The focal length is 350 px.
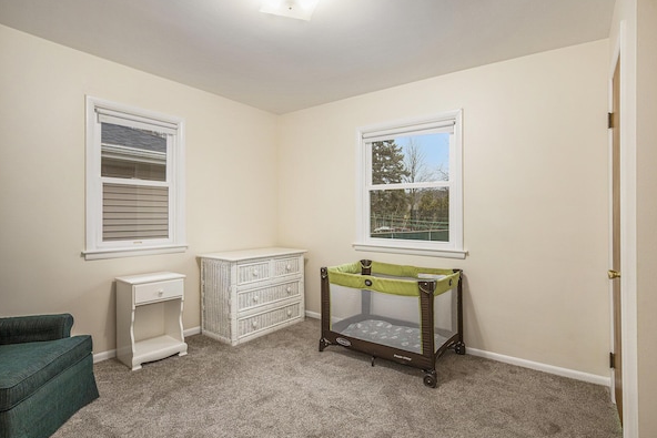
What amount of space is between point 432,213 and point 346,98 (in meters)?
1.59

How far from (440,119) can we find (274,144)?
215cm

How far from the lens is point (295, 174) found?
435 centimetres

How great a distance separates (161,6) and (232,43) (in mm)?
565

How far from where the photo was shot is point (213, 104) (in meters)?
3.76

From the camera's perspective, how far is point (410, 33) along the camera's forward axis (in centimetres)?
249

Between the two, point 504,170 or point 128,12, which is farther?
point 504,170

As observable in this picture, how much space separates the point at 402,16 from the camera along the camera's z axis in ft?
7.44

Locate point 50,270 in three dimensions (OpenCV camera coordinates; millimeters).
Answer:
(-2121, 390, 2661)

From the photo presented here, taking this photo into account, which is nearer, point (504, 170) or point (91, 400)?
point (91, 400)

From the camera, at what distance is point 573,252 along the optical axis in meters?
2.61

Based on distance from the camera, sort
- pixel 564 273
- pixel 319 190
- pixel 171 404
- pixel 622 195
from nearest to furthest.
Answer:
1. pixel 622 195
2. pixel 171 404
3. pixel 564 273
4. pixel 319 190

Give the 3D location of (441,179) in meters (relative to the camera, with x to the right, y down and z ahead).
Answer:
(1.08, -0.38, 3.34)

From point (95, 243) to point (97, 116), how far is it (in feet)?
3.47

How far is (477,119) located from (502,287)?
4.78 ft

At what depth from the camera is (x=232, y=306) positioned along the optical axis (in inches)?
129

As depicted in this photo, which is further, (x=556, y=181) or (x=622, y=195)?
(x=556, y=181)

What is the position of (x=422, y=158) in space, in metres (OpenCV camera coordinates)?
(0.94, -0.61, 3.47)

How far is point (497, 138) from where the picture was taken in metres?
2.93

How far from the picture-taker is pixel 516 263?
2.85 meters

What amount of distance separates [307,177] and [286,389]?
8.12 feet

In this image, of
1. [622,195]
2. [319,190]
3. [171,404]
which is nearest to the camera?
[622,195]

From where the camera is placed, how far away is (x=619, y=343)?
211cm
